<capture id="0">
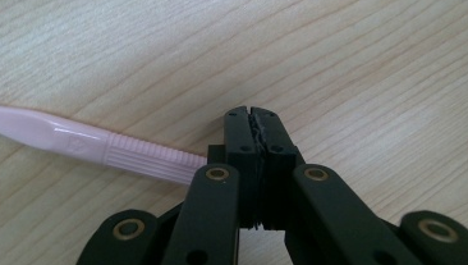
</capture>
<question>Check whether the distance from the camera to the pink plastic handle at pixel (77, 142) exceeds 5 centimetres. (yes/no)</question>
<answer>yes</answer>
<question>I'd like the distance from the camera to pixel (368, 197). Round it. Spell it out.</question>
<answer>thirteen centimetres</answer>
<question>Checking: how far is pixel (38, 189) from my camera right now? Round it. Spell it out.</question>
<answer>ten centimetres</answer>
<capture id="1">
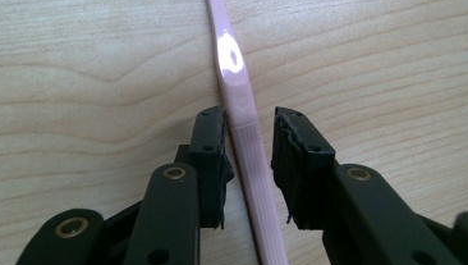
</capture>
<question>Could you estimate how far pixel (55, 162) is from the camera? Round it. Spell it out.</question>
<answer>ten centimetres</answer>
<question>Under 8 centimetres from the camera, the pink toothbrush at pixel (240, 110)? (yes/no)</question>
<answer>no</answer>
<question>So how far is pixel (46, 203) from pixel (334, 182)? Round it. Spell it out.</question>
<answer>eleven centimetres</answer>
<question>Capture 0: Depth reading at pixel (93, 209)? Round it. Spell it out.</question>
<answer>ten centimetres</answer>
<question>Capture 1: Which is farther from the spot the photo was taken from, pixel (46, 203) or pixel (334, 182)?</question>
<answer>pixel (46, 203)</answer>
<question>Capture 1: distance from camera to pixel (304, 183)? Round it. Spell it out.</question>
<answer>eight centimetres</answer>
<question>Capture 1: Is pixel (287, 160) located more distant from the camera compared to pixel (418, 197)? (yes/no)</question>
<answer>no</answer>
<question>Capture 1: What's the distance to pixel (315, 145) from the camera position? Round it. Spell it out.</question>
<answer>eight centimetres</answer>
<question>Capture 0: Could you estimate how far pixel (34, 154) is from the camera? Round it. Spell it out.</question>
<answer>nine centimetres</answer>
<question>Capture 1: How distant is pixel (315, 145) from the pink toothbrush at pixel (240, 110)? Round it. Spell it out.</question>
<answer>four centimetres</answer>
